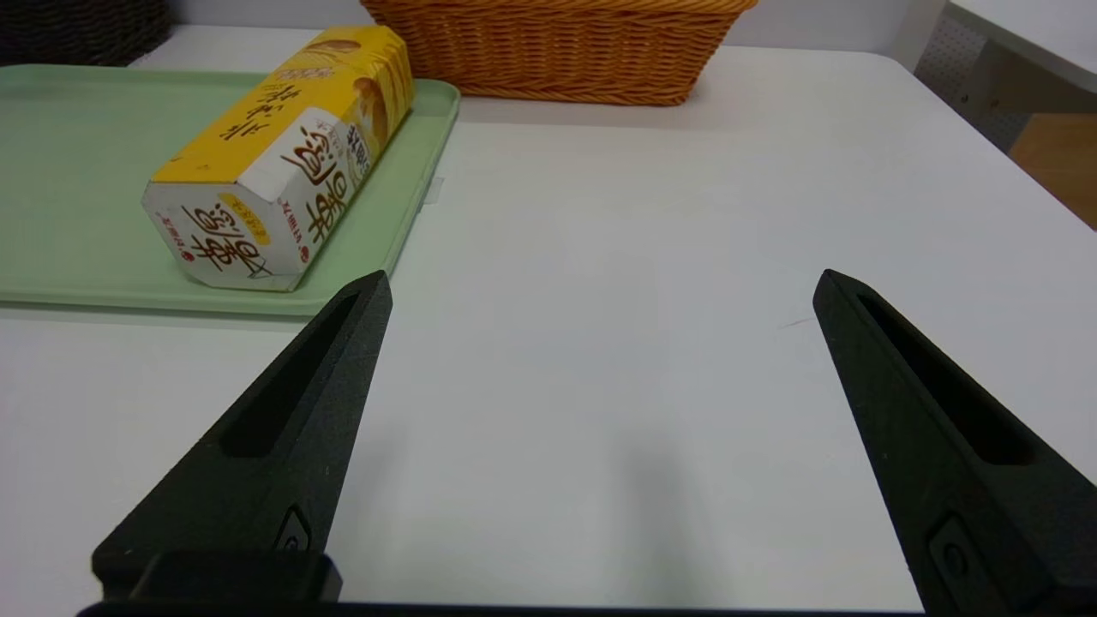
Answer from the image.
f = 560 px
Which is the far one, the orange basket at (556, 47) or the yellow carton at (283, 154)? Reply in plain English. Checking the orange basket at (556, 47) against the yellow carton at (283, 154), the farther from the camera turns out to be the orange basket.
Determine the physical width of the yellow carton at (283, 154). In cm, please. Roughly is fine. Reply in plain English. The width across the yellow carton at (283, 154) works out to 8 cm.
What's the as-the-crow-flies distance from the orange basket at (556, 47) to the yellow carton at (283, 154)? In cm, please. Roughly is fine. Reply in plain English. Measured in 3D, the distance from the orange basket at (556, 47) to the yellow carton at (283, 154) is 23 cm.
